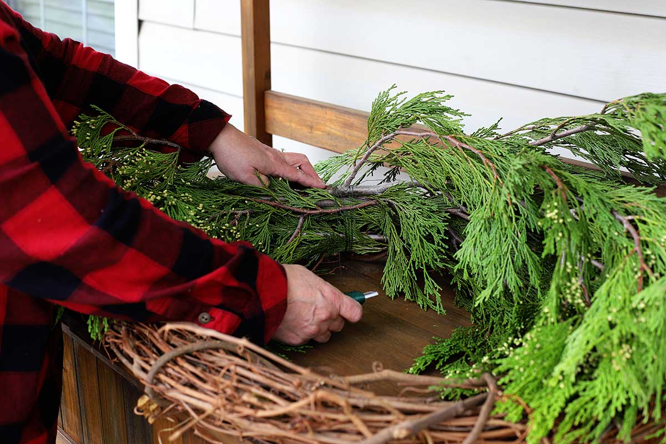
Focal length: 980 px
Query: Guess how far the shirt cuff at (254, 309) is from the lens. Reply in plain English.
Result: The shirt cuff at (254, 309) sits 1.07 metres from the camera.
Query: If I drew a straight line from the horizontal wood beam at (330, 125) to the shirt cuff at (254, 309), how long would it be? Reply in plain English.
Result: A straight line from the horizontal wood beam at (330, 125) to the shirt cuff at (254, 309) would be 0.84 metres long.
